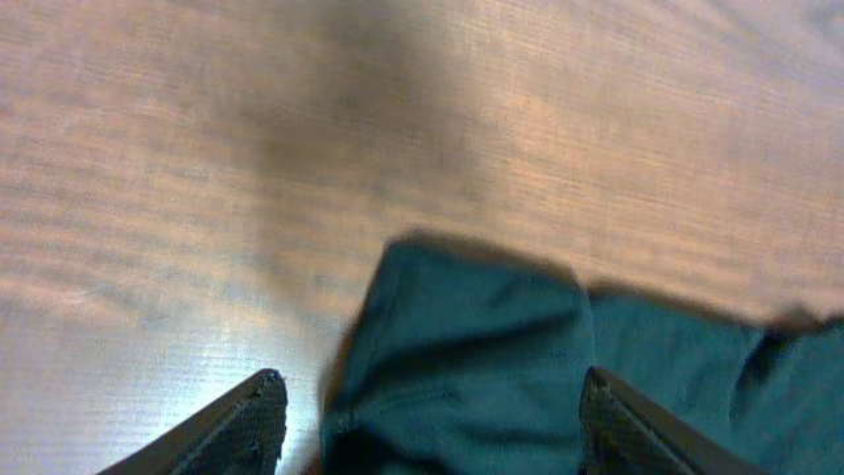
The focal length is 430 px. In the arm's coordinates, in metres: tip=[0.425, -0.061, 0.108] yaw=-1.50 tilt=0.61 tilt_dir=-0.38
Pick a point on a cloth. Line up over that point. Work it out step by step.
Cloth: at (482, 337)
Spot straight below the gripper: (352, 327)
Error right in the picture: about 0.065 m
Error up in the picture: about -0.006 m
Picture right, in the arm's axes = (cos(yaw), sin(yaw)) = (cos(-1.50), sin(-1.50)) = (0.071, -0.997)
Picture up, in the arm's axes = (-sin(yaw), cos(yaw)) = (0.997, 0.071)
Move = error right * picture right + error up * picture up = 0.065 * (0.071, -0.997) + (-0.006) * (0.997, 0.071) = (-0.001, -0.065) m
New position = tip + move = (0.425, -0.061) + (-0.001, -0.065) = (0.424, -0.126) m
Length of the move = sqrt((-0.001)^2 + (-0.065)^2) = 0.065 m
Lined up before moving (within 0.02 m)? 0.065 >= 0.02, so no
